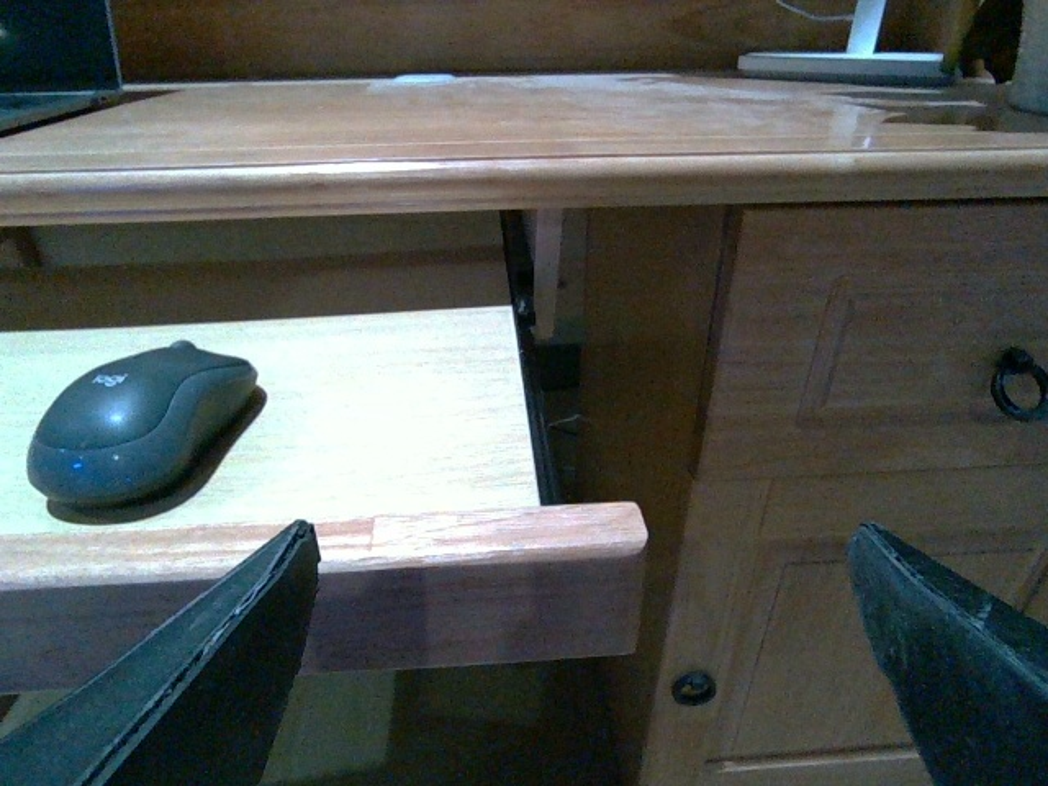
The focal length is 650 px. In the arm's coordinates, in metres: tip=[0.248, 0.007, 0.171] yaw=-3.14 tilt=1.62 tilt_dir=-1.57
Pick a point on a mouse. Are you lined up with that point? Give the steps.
Mouse: pixel (128, 426)
Going straight down, the gripper lands: below the image
Error right in the image ≈ -0.140 m
Error up in the image ≈ 0.107 m
Image right, in the arm's axes = (cos(yaw), sin(yaw)) = (cos(-3.14), sin(-3.14)) = (-1.000, -0.002)
Image up, in the arm's axes = (-sin(yaw), cos(yaw)) = (0.002, -1.000)
Move = error right × image right + error up × image up = -0.140 × (-1.000, -0.002) + 0.107 × (0.002, -1.000) = (0.140, -0.107) m
Target = tip + move = (0.248, 0.007) + (0.140, -0.107) = (0.388, -0.100) m
Length of the move = √(0.140² + (-0.107)²) = 0.176 m
Lined up (within 0.02 m)? 0.176 ≥ 0.02, so no
